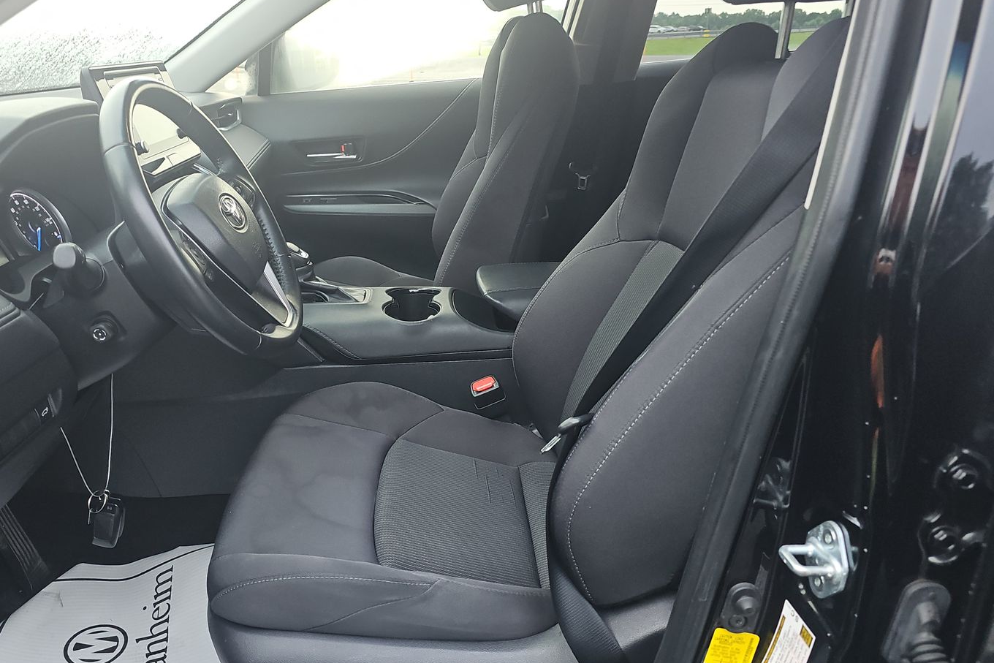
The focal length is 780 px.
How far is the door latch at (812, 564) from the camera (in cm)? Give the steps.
Edge pixels: (786, 567), (847, 531)
Actual size ≈ 5.3 cm
Size in the image = √((847 − 786)² + (567 − 531)²) = 71 px
Distance = focal length × actual size ÷ size in the image = 780 × 5.3 ÷ 71 = 58.2 cm
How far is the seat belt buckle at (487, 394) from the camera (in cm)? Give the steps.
Edge pixels: (472, 398), (501, 386)
Actual size ≈ 5.2 cm
Size in the image = √((501 − 472)² + (398 − 386)²) = 31 px
Distance = focal length × actual size ÷ size in the image = 780 × 5.2 ÷ 31 = 130.8 cm
